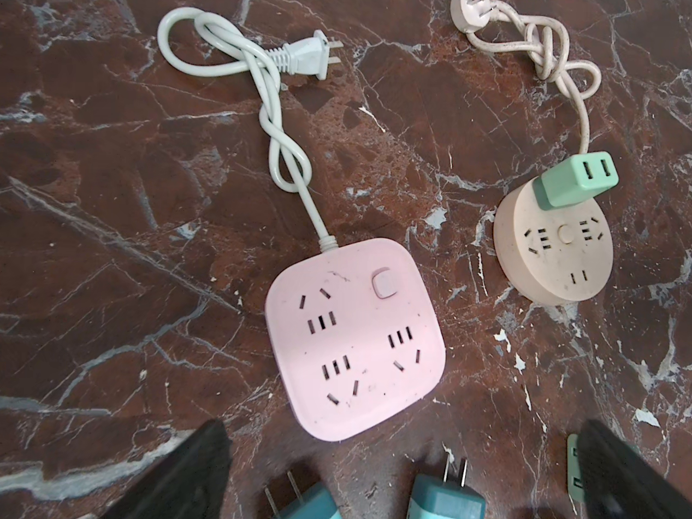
what's the real distance the green plug at <576, 179> to the pink square power strip at <355, 339>
(Unit: centimetres) Answer in JSON.
=> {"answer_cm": 18.2}
Range to the round beige strip at <553, 247>, in centimetres? Answer in JSON.
=> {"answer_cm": 26.8}
Point <685, 107> closer than the pink square power strip at <355, 339>? Answer in JSON.
=> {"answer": false}
camera to the green plug at <576, 179> distance pls
(Unit: centimetres) Answer in JSON.
=> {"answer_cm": 23.3}
How far away from the viewer does point <603, 305> sit, in centimetres? Answer in JSON.
=> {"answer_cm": 30.2}
From where this photo was taken, how far away is point <459, 152>, in centimetres? Answer in JSON.
=> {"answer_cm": 30.3}
is point <109, 111> nearer to camera compared to point <483, 219>
Answer in JSON.
=> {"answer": true}
